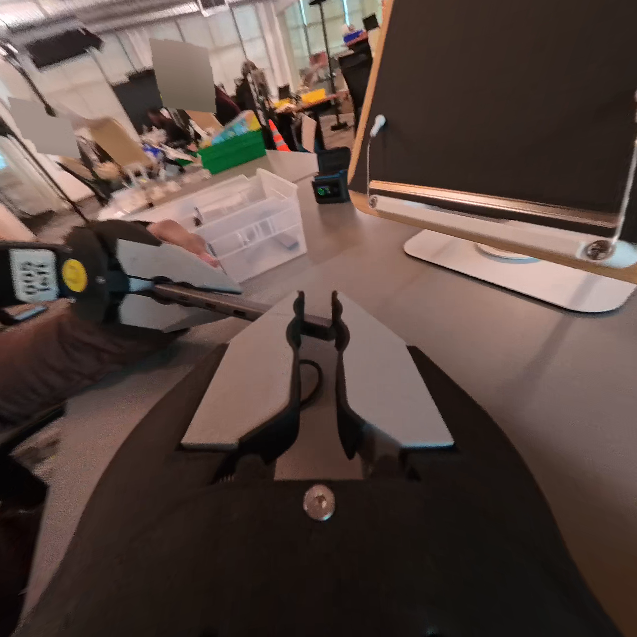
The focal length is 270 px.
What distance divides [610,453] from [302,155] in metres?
1.120

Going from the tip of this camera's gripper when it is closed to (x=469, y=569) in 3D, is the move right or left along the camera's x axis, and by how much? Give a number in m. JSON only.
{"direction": "right", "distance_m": 0.024}

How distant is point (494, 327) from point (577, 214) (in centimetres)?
10.5

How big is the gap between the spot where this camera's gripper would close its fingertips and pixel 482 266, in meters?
0.248

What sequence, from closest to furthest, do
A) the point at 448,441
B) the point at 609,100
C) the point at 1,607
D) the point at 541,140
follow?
1. the point at 448,441
2. the point at 609,100
3. the point at 541,140
4. the point at 1,607

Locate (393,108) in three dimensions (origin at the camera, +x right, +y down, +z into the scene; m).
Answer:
(0.079, -0.219, 0.279)

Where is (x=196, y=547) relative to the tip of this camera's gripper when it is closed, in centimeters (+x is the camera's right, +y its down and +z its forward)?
(-2.0, 5.2, -10.9)

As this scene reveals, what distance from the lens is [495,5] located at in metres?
0.205

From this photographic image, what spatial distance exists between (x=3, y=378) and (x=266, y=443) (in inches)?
15.82

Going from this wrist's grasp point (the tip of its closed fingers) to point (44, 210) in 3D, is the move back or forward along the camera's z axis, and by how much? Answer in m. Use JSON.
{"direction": "forward", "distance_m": 4.788}

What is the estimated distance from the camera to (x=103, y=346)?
0.298 meters

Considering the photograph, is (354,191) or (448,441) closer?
(448,441)

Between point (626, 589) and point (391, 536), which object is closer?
point (391, 536)

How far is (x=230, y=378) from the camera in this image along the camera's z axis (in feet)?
0.265

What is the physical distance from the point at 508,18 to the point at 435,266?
208 millimetres

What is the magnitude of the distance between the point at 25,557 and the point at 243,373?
16.02 inches

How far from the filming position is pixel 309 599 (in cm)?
3.9

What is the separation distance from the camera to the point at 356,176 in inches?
12.96

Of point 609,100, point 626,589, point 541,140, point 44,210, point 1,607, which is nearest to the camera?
point 626,589

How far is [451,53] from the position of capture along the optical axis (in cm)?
23.2

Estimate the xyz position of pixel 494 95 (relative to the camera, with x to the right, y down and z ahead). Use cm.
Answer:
(13.8, -17.4, 20.8)

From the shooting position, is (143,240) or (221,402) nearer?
(221,402)

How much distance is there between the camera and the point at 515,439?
0.179 meters

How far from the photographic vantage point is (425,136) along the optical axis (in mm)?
255

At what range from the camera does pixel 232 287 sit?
17.7 centimetres

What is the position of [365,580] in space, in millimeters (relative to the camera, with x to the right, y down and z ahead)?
(7, 40, 41)

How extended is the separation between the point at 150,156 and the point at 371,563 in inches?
81.10
